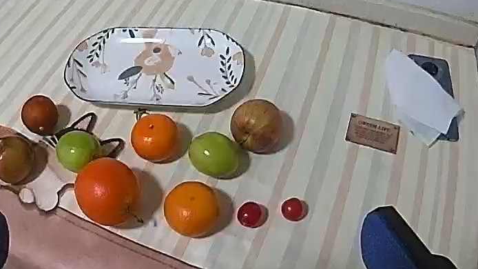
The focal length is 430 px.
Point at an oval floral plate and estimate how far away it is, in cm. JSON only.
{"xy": [124, 65], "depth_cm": 66.1}
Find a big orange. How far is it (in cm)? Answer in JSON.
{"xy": [105, 187], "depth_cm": 46.0}
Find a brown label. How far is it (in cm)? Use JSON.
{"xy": [365, 131], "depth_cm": 53.7}
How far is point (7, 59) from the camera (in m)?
0.718
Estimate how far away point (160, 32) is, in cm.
67.5
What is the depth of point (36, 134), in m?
0.597
